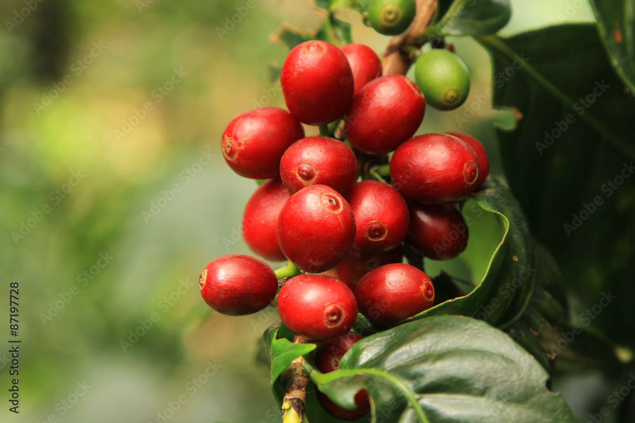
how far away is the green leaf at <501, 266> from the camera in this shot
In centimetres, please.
about 11.0 cm
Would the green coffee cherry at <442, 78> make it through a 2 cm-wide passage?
yes
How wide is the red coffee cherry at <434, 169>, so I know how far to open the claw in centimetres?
about 1.2 cm
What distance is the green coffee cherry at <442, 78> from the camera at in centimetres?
about 12.2 cm
